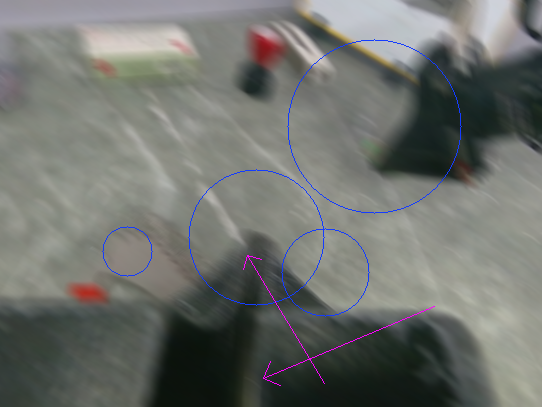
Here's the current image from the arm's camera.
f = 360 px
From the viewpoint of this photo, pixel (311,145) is 42.8 centimeters away.
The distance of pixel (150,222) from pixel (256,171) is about 12.2 centimeters.
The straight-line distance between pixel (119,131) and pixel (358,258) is 27.1 centimeters.
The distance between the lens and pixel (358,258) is 35.2 centimeters.
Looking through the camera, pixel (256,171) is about 38.2 centimeters away.
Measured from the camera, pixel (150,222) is 31.5 centimeters away.
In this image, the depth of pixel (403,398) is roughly 3.6 centimeters.
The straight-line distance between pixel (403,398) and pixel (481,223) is 46.4 centimeters.
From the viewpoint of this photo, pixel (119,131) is 36.5 centimeters away.
